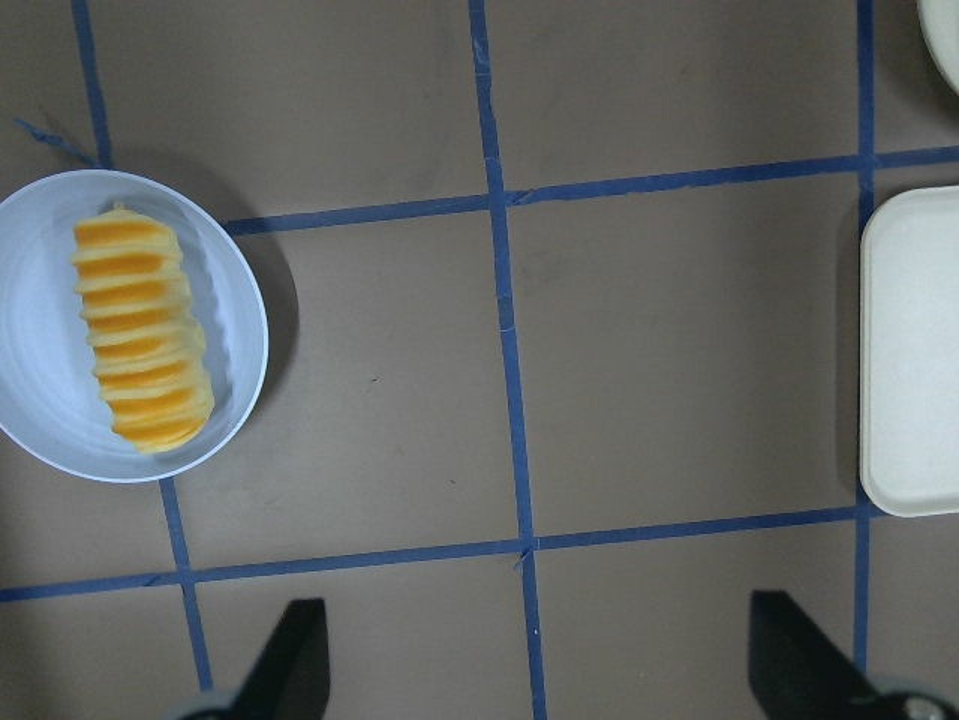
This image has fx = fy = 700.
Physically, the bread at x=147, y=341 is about 15.2cm in length.
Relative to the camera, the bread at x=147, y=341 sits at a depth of 42.2cm.
